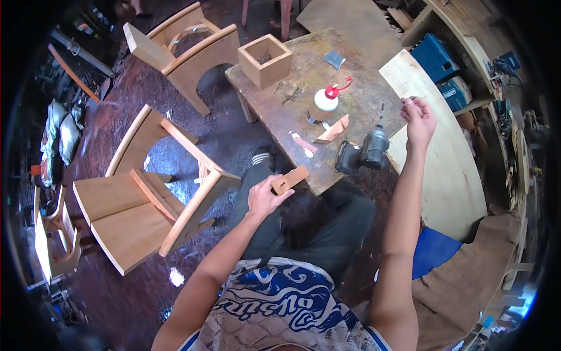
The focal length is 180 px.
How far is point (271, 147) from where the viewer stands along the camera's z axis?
111.9 cm

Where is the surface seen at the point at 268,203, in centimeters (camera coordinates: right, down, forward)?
(-3.9, 5.3, 49.0)

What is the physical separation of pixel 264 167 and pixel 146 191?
564 millimetres

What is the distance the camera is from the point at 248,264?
1.627 ft

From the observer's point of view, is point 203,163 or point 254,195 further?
point 203,163

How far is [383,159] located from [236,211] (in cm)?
44.6

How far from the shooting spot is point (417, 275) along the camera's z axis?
2.862 ft

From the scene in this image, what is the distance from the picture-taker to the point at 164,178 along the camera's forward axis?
1066mm

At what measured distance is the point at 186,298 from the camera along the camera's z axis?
0.271 meters

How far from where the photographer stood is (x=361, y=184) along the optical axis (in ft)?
3.801

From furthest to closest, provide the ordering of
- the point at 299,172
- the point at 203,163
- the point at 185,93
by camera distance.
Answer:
the point at 185,93, the point at 203,163, the point at 299,172

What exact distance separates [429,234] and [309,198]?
3.680 feet

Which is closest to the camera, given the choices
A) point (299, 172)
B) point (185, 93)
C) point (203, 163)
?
point (299, 172)

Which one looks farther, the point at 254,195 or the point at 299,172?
the point at 299,172

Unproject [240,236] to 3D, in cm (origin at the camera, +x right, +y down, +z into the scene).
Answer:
(-10.8, 13.4, 44.2)

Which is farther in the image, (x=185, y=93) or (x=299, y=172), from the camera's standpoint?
(x=185, y=93)

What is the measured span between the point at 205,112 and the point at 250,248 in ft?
3.228

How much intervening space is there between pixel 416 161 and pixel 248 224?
433mm

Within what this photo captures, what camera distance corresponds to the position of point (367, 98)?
0.624m

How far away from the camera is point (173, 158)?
109.7 centimetres

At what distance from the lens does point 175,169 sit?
1099mm

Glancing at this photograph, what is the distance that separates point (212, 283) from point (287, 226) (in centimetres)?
79.5

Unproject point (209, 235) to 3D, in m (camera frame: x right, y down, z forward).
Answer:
(-0.485, 0.340, 1.090)
